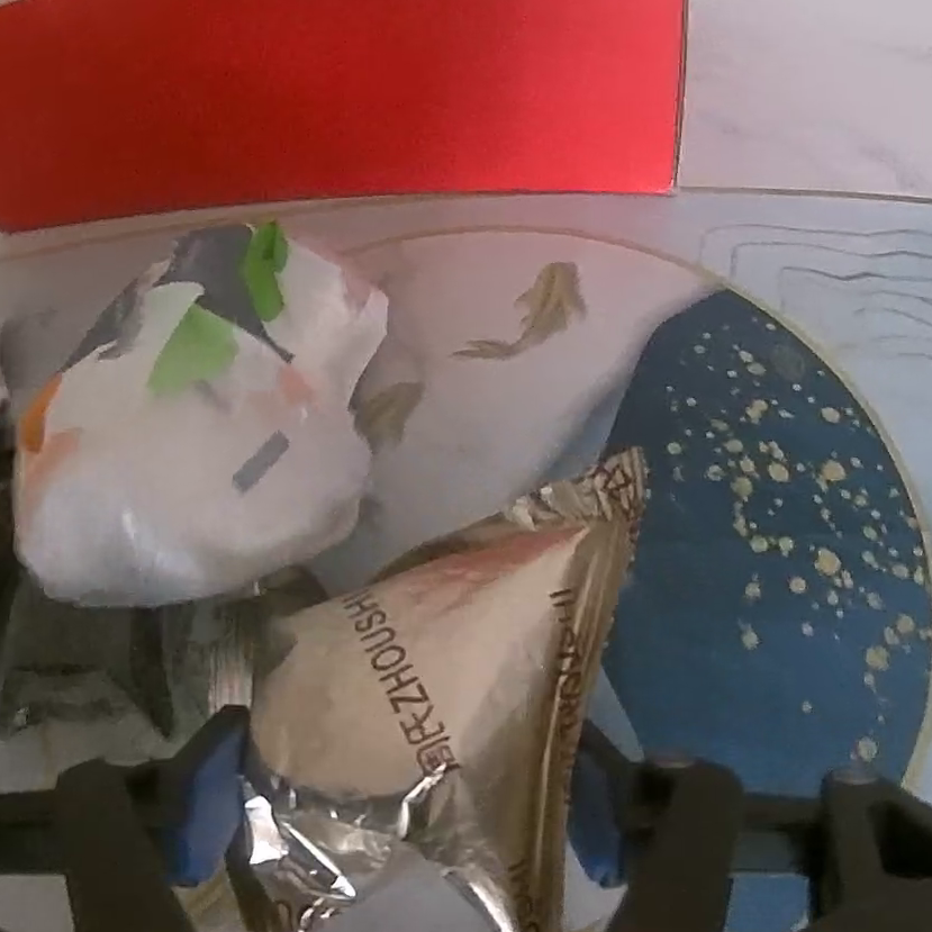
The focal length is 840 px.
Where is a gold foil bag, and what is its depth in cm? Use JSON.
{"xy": [418, 711], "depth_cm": 11.7}
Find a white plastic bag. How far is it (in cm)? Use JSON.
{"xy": [199, 457], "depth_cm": 14.0}
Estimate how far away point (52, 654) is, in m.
0.17
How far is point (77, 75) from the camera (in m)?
0.23
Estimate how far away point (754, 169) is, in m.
0.26
